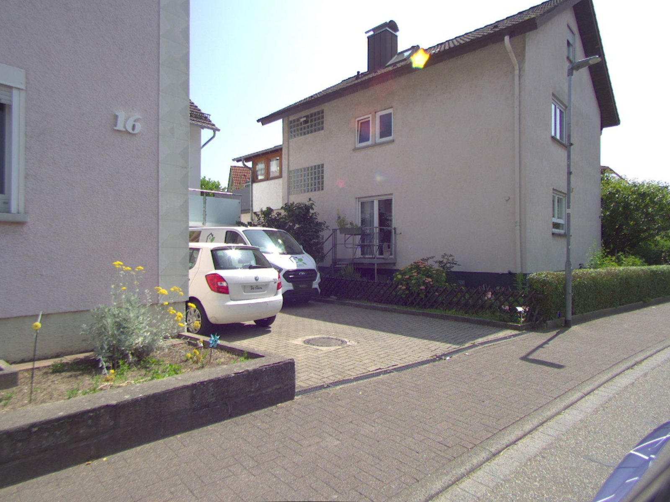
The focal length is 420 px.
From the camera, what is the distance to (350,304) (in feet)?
34.3

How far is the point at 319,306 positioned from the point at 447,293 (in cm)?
357

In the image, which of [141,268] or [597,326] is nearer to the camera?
[141,268]

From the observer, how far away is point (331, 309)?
9705mm

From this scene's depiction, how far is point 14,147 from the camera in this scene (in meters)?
3.82

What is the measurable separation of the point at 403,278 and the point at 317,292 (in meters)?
2.09

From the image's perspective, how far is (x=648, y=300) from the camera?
11.2 meters

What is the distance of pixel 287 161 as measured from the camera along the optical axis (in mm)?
17061

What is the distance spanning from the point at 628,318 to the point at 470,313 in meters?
3.24

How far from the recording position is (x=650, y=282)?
11466 mm

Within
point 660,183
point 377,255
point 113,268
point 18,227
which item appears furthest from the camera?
point 660,183

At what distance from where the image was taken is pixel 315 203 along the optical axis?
1602 centimetres

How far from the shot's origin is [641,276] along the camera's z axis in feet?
36.1

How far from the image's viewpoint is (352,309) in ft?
32.1

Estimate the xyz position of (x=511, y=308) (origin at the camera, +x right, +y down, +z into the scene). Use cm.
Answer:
(332, 105, 807)

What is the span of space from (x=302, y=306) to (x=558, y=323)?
17.6 ft

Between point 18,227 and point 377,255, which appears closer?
point 18,227

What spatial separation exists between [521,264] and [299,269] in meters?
5.67

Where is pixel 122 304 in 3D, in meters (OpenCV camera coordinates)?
(-2.28, 0.55, 4.33)

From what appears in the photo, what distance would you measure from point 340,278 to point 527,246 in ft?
15.8

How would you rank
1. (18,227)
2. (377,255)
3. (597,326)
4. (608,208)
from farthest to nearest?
(608,208) → (377,255) → (597,326) → (18,227)

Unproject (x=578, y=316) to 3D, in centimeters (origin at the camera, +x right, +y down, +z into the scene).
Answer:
(482, 126, 860)

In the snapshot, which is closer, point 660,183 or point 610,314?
point 610,314
